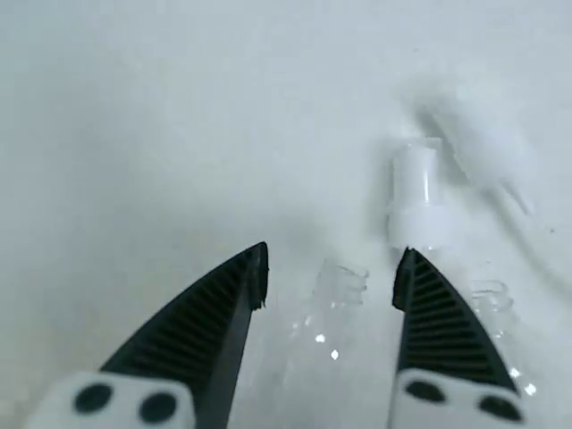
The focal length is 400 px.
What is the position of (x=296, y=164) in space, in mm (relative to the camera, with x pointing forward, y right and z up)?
(179, 1, 23)

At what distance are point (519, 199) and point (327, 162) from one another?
8.1cm

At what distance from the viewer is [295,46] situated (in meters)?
0.17

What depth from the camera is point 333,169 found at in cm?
17.7

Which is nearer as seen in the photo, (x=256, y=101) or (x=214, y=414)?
(x=214, y=414)

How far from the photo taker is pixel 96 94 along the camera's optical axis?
18.8cm

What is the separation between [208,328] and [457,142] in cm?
12.0

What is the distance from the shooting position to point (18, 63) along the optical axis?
19.1 cm

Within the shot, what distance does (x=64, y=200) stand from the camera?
0.20 metres

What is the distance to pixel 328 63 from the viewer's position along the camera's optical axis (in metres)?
0.17

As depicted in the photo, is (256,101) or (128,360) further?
(256,101)

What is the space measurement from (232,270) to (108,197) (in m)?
0.10

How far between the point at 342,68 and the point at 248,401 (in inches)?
6.23

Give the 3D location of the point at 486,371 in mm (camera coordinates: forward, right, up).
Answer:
(84, 40, -32)

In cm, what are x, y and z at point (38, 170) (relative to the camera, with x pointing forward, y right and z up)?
(19.6, -12.3, 2.2)

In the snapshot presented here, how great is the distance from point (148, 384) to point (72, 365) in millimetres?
163

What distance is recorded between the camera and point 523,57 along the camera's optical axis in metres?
0.16

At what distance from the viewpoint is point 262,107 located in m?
0.18

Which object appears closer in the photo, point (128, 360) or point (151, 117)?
point (128, 360)

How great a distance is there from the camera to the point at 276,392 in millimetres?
189

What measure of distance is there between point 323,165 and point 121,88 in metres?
0.10
